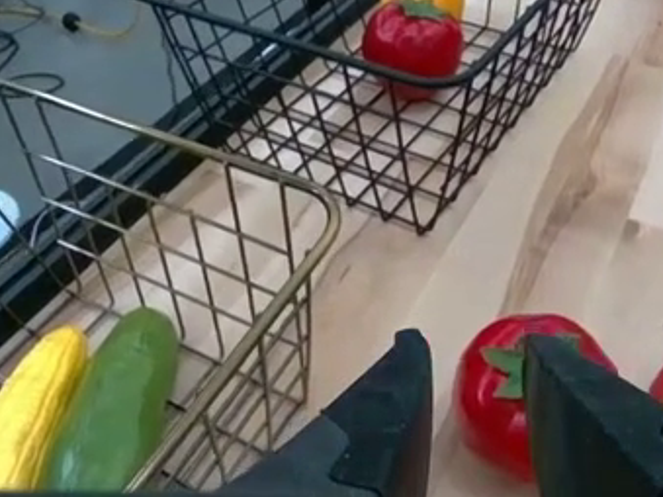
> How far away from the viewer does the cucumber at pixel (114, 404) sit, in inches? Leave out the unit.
10.9
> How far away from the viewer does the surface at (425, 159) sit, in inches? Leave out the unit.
16.4
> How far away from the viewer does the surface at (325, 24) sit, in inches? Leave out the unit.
20.5
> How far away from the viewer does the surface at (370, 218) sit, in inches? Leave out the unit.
15.3
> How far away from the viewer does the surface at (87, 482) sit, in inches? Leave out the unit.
10.0
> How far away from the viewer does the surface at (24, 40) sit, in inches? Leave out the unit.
98.6
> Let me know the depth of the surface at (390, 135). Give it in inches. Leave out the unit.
17.3
